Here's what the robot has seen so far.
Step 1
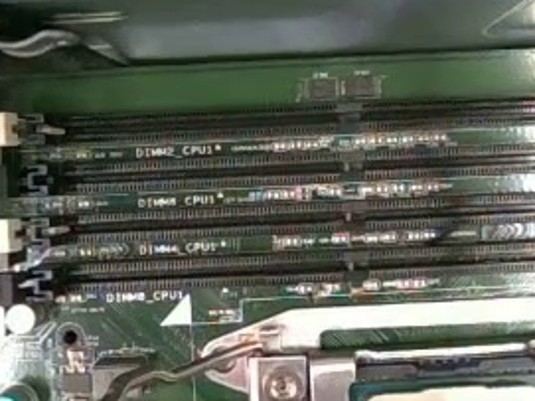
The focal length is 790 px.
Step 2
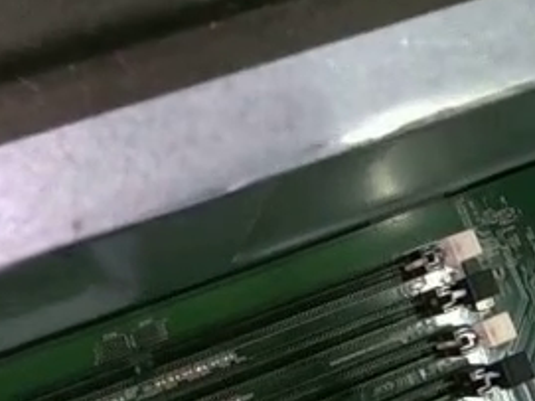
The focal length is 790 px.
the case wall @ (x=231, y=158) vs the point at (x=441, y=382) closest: case wall @ (x=231, y=158)
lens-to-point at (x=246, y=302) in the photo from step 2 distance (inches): 7.5
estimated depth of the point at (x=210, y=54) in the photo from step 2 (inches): 1.8
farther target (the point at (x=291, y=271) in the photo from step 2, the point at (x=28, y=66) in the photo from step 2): point at (x=291, y=271) in the photo from step 2
